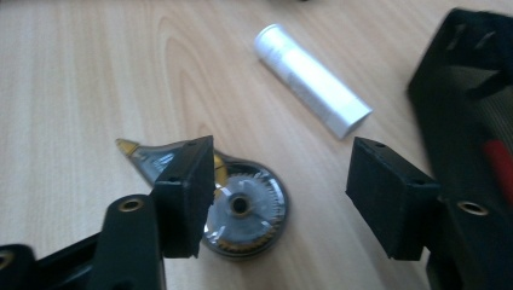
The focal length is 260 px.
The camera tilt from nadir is 30°.
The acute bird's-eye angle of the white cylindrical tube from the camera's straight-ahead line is 42°.
